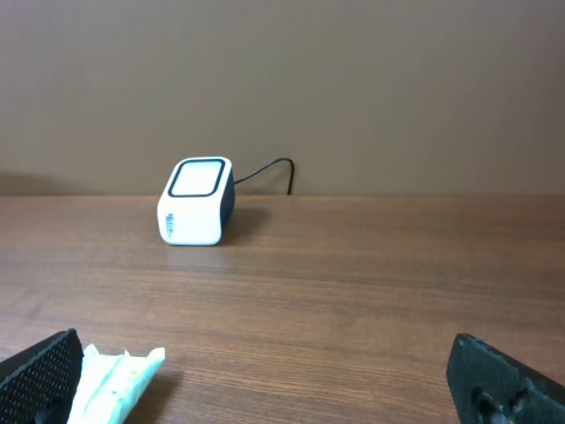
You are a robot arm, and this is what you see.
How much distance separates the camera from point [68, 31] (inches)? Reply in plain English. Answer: From where the picture was taken, point [68, 31] is about 23.1 inches away.
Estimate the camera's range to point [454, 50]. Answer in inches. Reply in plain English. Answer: The camera sees point [454, 50] at a depth of 20.1 inches.
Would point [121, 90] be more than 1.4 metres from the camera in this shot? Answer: no
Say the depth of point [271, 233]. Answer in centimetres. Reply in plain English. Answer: The camera sees point [271, 233] at a depth of 53.2 centimetres.
